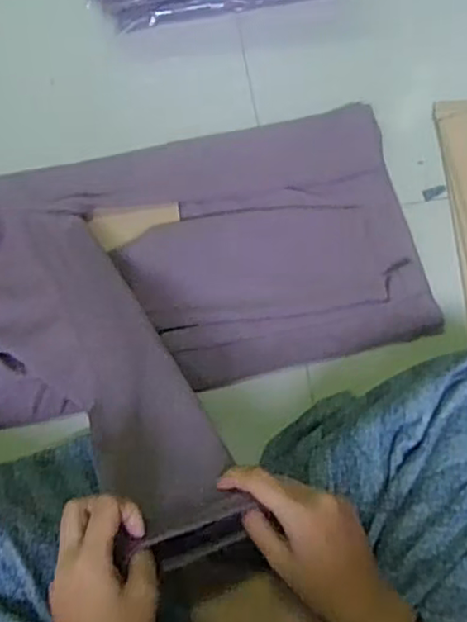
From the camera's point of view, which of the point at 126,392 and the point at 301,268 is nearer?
the point at 126,392

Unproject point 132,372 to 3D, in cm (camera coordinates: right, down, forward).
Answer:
(-8.4, 4.9, 53.7)

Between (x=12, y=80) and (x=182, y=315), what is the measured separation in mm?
381

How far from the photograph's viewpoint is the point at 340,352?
0.616 m

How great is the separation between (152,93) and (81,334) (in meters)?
0.344

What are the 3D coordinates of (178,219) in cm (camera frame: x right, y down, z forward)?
(-5.7, -9.7, 66.2)

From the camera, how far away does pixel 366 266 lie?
24.96 inches

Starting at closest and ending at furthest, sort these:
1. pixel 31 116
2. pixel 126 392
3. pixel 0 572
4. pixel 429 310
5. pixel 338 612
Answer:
pixel 338 612 → pixel 0 572 → pixel 126 392 → pixel 429 310 → pixel 31 116

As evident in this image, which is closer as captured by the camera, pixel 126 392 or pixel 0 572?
pixel 0 572

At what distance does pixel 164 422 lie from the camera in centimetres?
48.8

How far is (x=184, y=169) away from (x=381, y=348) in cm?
28.0

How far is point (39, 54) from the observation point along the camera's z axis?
75.2cm

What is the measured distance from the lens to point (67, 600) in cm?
37.5

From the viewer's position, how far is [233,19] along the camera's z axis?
76.7 centimetres

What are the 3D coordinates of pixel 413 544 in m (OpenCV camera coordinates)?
(0.123, 0.159, 0.457)

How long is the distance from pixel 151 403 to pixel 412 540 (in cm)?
21.2

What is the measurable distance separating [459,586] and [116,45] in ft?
2.132

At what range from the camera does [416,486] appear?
0.478m

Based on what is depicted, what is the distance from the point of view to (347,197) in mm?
659

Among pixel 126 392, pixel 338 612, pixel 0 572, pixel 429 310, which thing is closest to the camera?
pixel 338 612

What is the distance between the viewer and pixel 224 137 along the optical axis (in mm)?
694

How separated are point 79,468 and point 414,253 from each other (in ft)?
1.230

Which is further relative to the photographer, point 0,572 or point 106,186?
point 106,186
